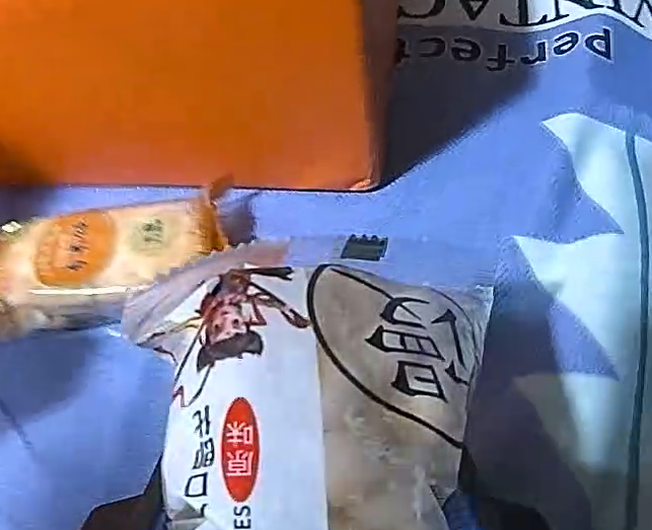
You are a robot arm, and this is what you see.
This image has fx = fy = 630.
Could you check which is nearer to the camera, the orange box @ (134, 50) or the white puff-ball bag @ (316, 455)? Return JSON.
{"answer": "white puff-ball bag"}
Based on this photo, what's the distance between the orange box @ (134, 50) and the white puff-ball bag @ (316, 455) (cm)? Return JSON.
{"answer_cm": 14}
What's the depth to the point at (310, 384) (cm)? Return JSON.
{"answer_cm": 9}
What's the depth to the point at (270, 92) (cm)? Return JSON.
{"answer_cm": 18}
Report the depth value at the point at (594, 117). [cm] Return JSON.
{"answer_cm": 22}
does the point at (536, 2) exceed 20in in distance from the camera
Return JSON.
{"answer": false}
